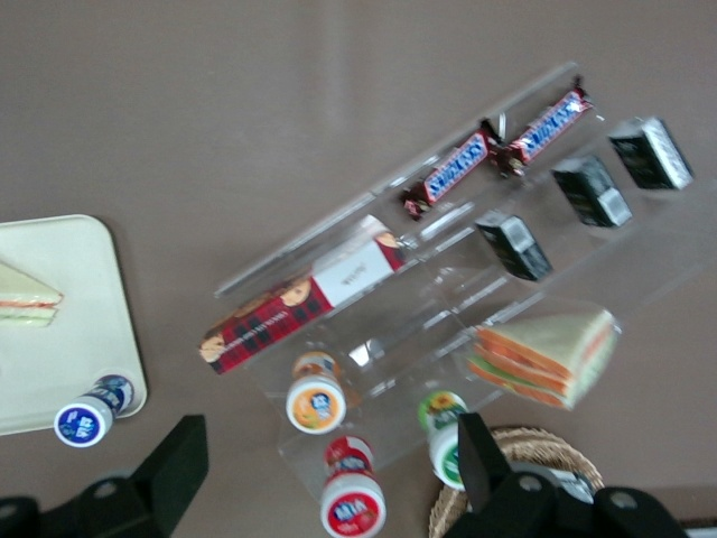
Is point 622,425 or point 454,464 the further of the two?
point 622,425

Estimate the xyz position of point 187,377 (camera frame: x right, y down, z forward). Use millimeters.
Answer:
(-233, 143, 571)

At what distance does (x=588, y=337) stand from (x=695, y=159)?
378mm

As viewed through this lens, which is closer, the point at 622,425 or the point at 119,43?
the point at 119,43

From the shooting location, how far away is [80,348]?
54.9cm

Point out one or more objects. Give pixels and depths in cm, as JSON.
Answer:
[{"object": "tray", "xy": [67, 335], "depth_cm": 54.5}, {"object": "browner wedge sandwich", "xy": [545, 354], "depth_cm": 34.6}]

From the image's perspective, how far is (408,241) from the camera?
21.95 inches

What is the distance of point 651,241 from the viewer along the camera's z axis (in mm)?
590

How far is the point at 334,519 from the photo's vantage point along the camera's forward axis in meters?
0.372

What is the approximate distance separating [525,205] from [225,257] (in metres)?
0.393

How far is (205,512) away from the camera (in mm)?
611

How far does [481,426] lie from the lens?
127 mm

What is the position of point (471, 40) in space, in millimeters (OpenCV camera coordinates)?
(131, -278, 521)

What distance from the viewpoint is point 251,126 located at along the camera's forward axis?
0.519 meters

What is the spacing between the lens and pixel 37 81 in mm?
491

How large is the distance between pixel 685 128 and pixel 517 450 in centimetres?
48.8

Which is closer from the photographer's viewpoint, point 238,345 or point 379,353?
point 238,345

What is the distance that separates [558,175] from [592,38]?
217mm
